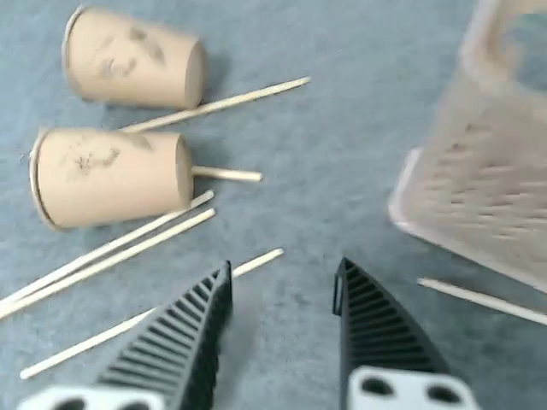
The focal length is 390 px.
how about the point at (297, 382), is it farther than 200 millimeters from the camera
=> Yes
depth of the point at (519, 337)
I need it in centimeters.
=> Close to 23.0 centimeters.
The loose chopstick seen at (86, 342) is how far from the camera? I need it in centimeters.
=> It's about 24.9 centimeters away.
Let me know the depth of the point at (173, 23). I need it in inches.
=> 11.7 inches or so.
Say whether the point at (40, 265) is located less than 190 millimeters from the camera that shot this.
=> No
